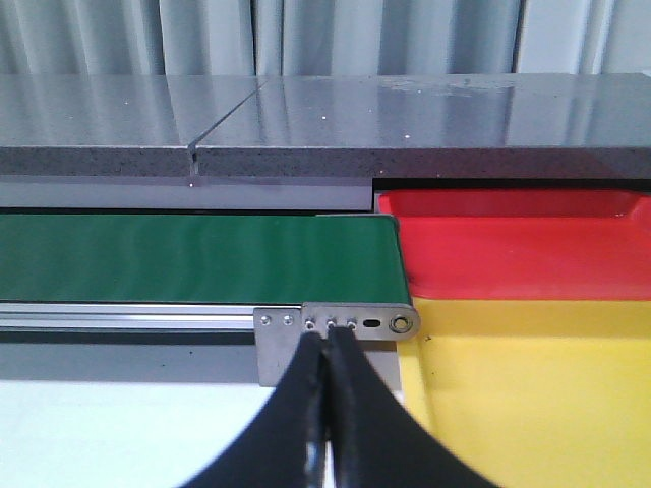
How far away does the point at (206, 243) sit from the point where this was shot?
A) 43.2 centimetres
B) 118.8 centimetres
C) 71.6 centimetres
A) 43.2 centimetres
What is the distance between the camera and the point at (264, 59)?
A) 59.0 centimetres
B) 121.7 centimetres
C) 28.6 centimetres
B) 121.7 centimetres
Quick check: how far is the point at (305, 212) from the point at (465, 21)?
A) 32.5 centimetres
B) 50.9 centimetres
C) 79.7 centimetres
C) 79.7 centimetres
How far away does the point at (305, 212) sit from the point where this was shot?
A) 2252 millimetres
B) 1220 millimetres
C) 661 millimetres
C) 661 millimetres
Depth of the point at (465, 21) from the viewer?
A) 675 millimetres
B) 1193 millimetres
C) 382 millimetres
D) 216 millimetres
B) 1193 millimetres
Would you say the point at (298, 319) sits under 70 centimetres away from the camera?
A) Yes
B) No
A) Yes
